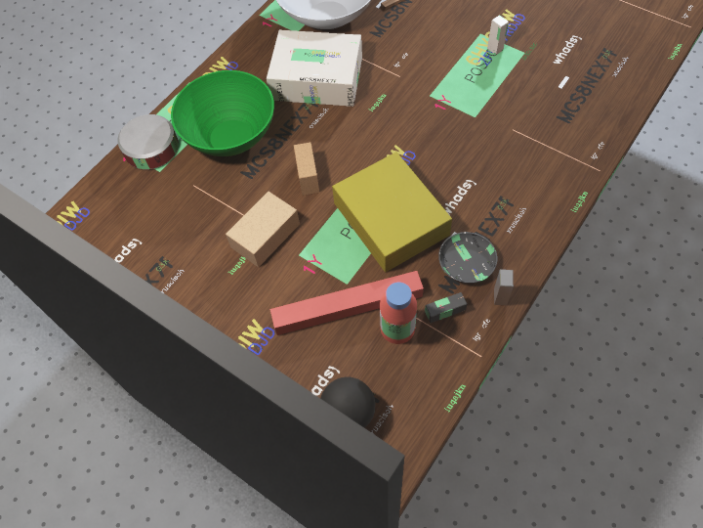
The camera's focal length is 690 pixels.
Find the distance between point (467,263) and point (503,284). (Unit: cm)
8.7 cm
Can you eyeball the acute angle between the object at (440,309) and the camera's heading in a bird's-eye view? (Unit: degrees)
75°
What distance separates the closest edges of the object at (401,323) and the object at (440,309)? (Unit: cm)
1.9 cm
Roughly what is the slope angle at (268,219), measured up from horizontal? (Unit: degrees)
0°
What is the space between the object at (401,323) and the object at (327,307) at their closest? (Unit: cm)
1.1 cm
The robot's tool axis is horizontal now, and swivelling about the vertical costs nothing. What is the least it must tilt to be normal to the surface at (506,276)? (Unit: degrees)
90°
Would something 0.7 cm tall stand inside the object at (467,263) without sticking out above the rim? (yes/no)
yes
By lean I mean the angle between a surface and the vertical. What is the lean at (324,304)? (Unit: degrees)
90°
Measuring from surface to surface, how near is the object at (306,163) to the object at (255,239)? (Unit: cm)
4.0 cm
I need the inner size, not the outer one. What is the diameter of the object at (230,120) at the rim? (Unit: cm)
14.7 cm
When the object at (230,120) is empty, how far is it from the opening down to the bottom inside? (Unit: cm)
6.4 cm
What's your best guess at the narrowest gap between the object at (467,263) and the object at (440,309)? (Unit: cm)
1.8 cm
